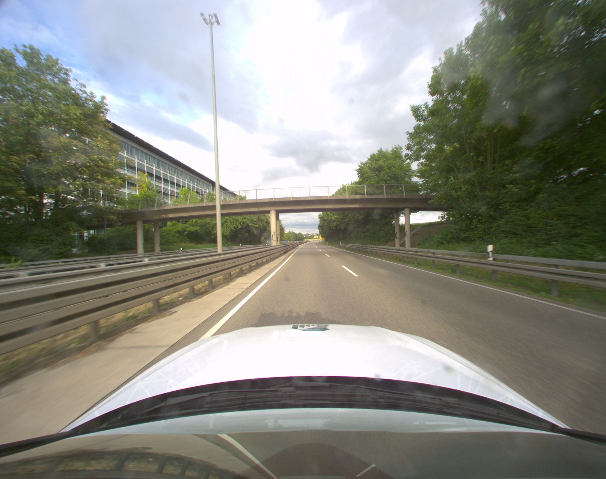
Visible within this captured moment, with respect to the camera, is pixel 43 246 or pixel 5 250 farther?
pixel 43 246

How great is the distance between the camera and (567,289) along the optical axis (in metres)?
7.37

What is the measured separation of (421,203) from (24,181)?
113 ft

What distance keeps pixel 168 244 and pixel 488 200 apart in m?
44.1

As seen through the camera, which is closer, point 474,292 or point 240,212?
point 474,292

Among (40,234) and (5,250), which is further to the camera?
(40,234)

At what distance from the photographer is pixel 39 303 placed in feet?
8.70

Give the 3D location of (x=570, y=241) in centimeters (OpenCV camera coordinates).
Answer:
(1063, 13, 916)

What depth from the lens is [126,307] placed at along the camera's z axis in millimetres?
3816

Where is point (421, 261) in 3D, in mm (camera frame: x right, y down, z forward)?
(8656, 1729, 17195)

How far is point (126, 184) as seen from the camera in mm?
21778

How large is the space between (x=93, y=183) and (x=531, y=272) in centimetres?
2667

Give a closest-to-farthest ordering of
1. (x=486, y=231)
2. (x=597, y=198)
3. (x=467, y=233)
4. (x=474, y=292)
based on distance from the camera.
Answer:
(x=474, y=292), (x=597, y=198), (x=486, y=231), (x=467, y=233)

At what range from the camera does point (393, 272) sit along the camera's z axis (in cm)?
1028

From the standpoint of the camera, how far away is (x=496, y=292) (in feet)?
20.3

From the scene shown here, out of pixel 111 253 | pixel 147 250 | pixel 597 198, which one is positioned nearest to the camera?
pixel 597 198

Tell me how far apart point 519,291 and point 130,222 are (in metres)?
35.7

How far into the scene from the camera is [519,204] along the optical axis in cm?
1219

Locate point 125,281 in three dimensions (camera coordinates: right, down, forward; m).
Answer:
(-3.11, 0.73, 3.88)

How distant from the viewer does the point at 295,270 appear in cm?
1138

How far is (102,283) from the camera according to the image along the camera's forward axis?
137 inches

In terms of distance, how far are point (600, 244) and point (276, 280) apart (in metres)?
12.2

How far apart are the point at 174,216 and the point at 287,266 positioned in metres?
18.5
